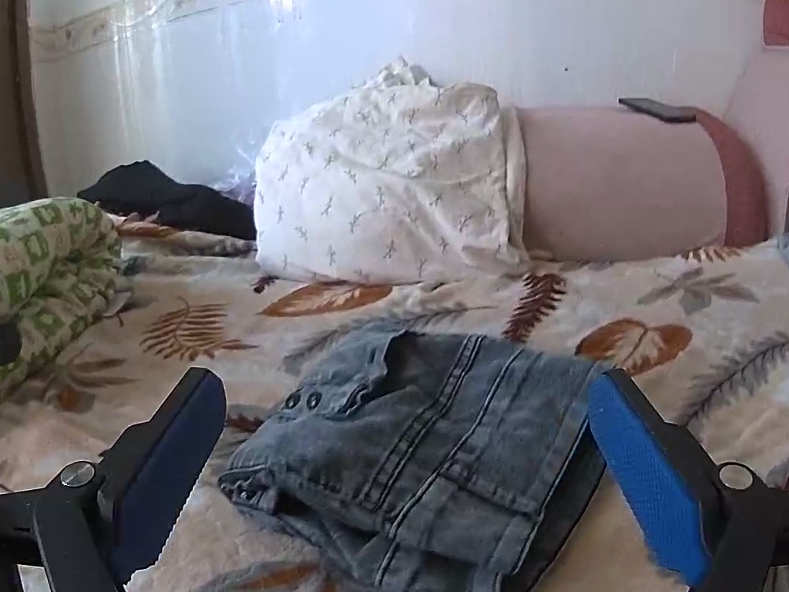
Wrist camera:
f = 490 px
Viewed in portrait after a clockwise quarter-turn, does the phone lie toward the bottom or top?
Bottom.

After spinning the image a half circle, would the phone lie left or right of centre?
Left.

